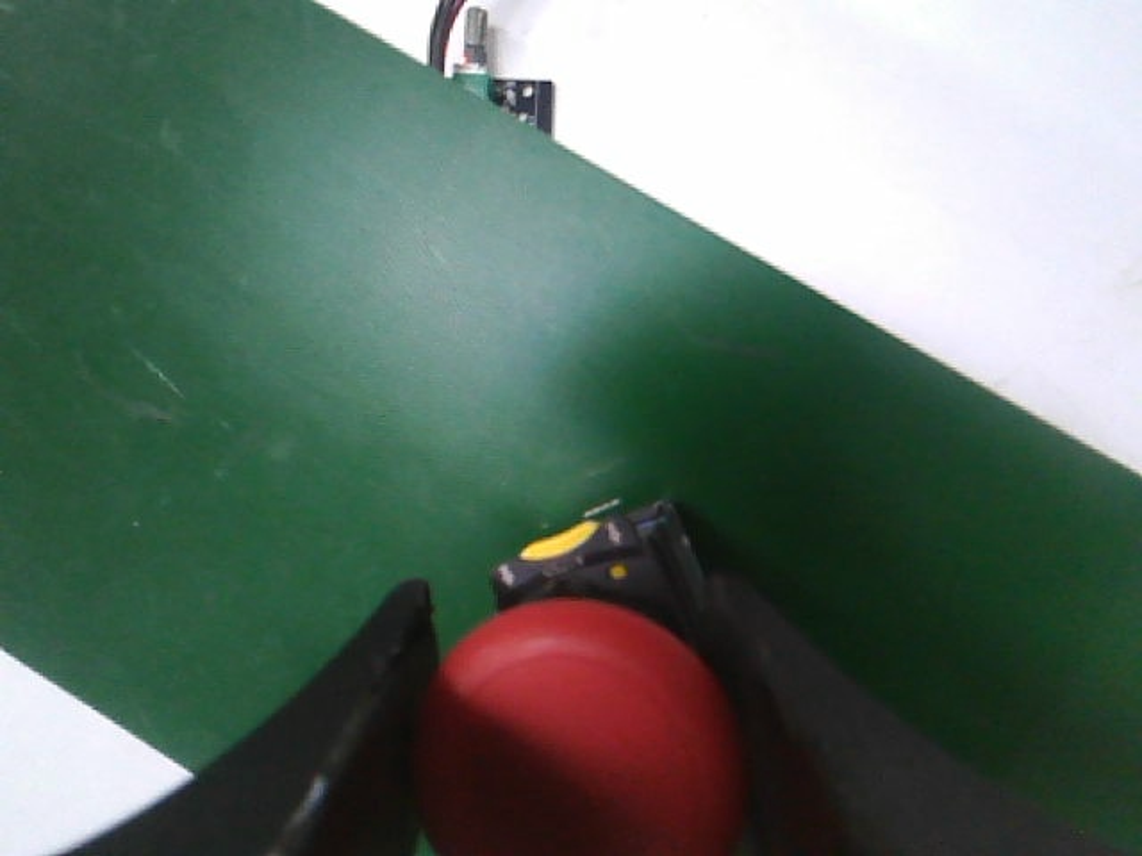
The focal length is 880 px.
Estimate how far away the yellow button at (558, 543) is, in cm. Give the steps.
True size ≈ 1.2 cm
Endpoints: (524, 558), (596, 528)
Size in pixels = sqrt((596 - 524)^2 + (558 - 528)^2) = 78 px
Depth = focal length * true size / size in pixels = 880 * 1.2 / 78 = 13.5 cm
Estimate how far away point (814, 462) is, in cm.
16.4
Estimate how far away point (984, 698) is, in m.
0.164
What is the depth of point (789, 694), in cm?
8.4
